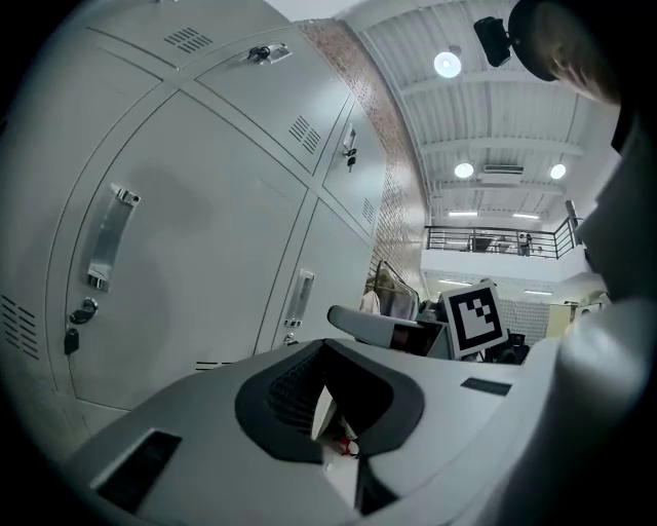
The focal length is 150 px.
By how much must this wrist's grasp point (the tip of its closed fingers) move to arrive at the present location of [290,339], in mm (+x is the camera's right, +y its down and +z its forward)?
(-77, 91, 156)

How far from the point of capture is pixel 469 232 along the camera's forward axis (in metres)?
4.17

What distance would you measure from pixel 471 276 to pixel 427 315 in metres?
5.51

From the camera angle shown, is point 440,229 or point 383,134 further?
point 440,229

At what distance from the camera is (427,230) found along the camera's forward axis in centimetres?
483.2

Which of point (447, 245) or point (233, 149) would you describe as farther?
point (447, 245)

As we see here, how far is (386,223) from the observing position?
175.9 cm

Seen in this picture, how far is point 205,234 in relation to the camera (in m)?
0.15

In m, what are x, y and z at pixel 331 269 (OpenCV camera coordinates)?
(0.009, 0.017, 0.344)

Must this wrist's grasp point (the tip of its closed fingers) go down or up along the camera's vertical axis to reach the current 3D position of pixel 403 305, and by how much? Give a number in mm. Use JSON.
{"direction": "down", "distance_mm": 292}

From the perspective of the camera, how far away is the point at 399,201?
7.158ft

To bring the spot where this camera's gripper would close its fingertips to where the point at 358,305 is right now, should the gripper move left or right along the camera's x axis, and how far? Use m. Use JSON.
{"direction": "right", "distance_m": 0.090}

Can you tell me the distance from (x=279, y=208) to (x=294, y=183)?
0.06 meters

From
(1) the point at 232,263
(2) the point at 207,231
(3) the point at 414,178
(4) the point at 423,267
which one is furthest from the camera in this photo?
(4) the point at 423,267

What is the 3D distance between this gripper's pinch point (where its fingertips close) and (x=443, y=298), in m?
0.12

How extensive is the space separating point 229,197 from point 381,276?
47.66 inches

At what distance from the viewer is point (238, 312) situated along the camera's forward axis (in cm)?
19.3

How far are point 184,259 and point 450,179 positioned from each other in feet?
23.49

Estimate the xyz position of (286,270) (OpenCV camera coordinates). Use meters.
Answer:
(-0.067, 0.015, 0.253)

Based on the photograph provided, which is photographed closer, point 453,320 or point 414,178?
point 453,320

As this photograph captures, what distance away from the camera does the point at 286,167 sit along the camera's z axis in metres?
0.23

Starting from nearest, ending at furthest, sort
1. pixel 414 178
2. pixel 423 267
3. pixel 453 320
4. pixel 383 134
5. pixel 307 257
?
pixel 453 320 < pixel 307 257 < pixel 383 134 < pixel 414 178 < pixel 423 267

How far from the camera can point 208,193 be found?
151 mm

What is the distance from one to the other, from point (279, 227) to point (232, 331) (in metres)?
0.17

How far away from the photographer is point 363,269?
0.47m

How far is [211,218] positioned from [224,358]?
0.19 metres

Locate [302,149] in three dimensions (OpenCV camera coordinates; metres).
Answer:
(-0.047, -0.211, 0.251)
